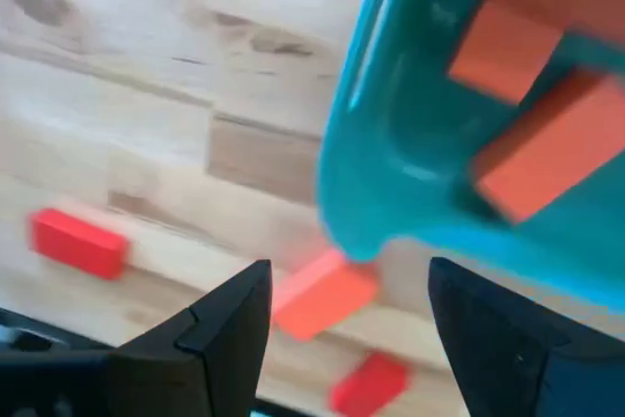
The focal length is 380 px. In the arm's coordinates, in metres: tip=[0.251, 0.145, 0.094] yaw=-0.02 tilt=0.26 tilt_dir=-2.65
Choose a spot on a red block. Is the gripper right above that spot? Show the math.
Red block: at (71, 241)
Where the gripper would land: (382, 161)
Gap right in the image ≈ -0.200 m
Gap up in the image ≈ -0.069 m
Image right, in the arm's axes = (cos(yaw), sin(yaw)) = (cos(-0.02), sin(-0.02)) = (1.000, -0.020)
Image up, in the arm's axes = (-sin(yaw), cos(yaw)) = (0.020, 1.000)
Move = gap right · image right + gap up · image up = -0.200 · (1.000, -0.020) + (-0.069) · (0.020, 1.000) = (-0.201, -0.065) m
Target = tip + move = (0.251, 0.145) + (-0.201, -0.065) = (0.050, 0.080) m
Length of the move = √((-0.201)² + (-0.065)²) = 0.211 m
Lined up (within 0.02 m)? 0.211 ≥ 0.02, so no
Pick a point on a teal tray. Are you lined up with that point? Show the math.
Teal tray: at (412, 123)
Where the gripper would land: (382, 161)
Gap right in the image ≈ 0.014 m
Gap up in the image ≈ 0.018 m
Image right, in the arm's axes = (cos(yaw), sin(yaw)) = (cos(-0.02), sin(-0.02)) = (1.000, -0.020)
Image up, in the arm's axes = (-sin(yaw), cos(yaw)) = (0.020, 1.000)
Move = gap right · image right + gap up · image up = 0.014 · (1.000, -0.020) + 0.018 · (0.020, 1.000) = (0.014, 0.018) m
Target = tip + move = (0.251, 0.145) + (0.014, 0.018) = (0.265, 0.163) m
Length of the move = √(0.014² + 0.018²) = 0.023 m
Lined up (within 0.02 m)? 0.023 ≥ 0.02, so no
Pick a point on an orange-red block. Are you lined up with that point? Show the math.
Orange-red block: at (320, 294)
Where the gripper would land: (382, 161)
Gap right in the image ≈ -0.027 m
Gap up in the image ≈ -0.075 m
Image right, in the arm's axes = (cos(yaw), sin(yaw)) = (cos(-0.02), sin(-0.02)) = (1.000, -0.020)
Image up, in the arm's axes = (-sin(yaw), cos(yaw)) = (0.020, 1.000)
Move = gap right · image right + gap up · image up = -0.027 · (1.000, -0.020) + (-0.075) · (0.020, 1.000) = (-0.029, -0.074) m
Target = tip + move = (0.251, 0.145) + (-0.029, -0.074) = (0.222, 0.071) m
Length of the move = √((-0.029)² + (-0.074)²) = 0.079 m
Lined up (within 0.02 m)? 0.079 ≥ 0.02, so no
